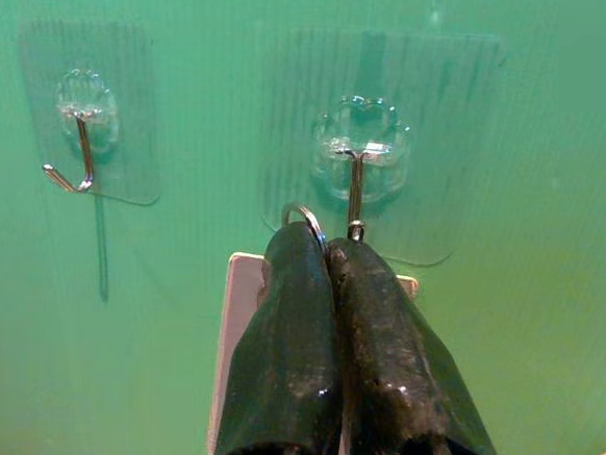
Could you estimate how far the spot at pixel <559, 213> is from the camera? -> 106 millimeters.
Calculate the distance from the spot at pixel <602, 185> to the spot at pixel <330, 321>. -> 79 millimeters.
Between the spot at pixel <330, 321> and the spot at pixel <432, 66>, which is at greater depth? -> The spot at pixel <432, 66>.
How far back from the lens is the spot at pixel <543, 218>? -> 107 millimeters.
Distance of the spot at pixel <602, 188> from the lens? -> 101 millimeters.
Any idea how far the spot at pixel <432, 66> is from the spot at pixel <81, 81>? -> 105 millimeters.
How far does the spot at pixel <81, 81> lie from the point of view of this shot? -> 131 millimeters.
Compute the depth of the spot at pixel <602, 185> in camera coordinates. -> 101 millimeters.
